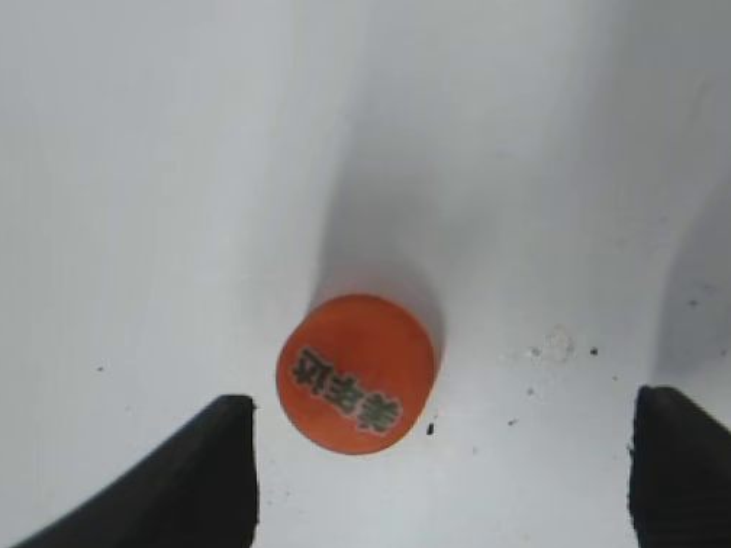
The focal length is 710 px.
### gap between jaw tips and the cap in millimeters? Reply in plain English.
Around 20 mm, I'd say.

